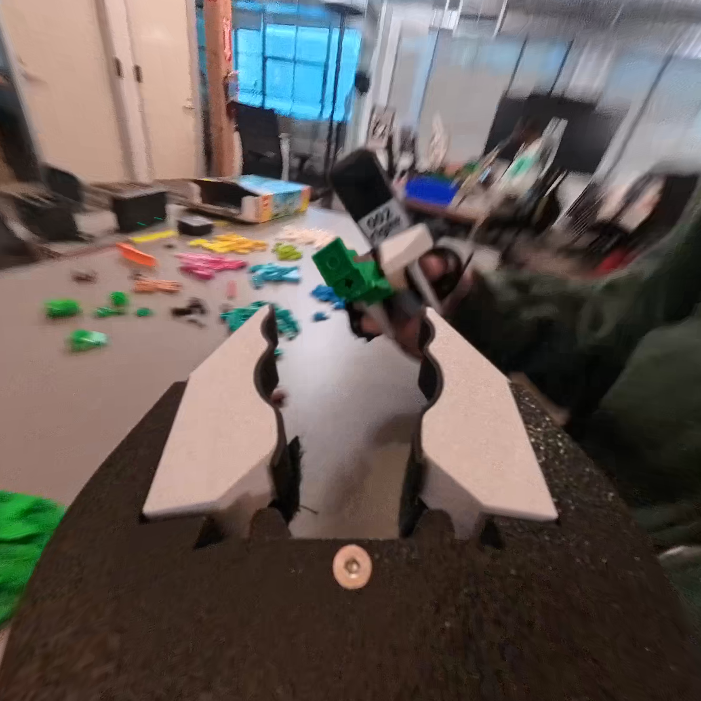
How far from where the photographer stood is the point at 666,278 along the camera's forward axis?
24.2 centimetres

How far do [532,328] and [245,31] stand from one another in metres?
6.867

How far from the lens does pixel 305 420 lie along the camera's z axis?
0.263m

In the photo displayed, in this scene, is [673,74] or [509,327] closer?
[509,327]

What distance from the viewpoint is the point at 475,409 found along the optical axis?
84 millimetres

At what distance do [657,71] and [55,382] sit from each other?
6.759 m

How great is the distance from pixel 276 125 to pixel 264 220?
250.9cm

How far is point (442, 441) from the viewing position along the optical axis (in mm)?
75

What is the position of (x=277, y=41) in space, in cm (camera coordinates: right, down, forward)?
(-113.1, -475.1, 483.9)

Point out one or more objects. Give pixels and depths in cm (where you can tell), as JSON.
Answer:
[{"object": "open box", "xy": [254, 201], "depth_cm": 70.7}, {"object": "green sleeve", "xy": [628, 350]}]

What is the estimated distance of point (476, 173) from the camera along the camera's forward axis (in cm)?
233.0

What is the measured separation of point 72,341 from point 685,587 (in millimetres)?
441

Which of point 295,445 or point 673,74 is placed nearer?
point 295,445

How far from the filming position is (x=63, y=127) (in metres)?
3.165

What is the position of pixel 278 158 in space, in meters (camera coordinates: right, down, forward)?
(-0.608, -1.612, 2.661)

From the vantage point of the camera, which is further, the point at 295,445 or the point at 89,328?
the point at 89,328

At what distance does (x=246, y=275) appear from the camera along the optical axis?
1.596 feet

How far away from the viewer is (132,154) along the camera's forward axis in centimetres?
381.8
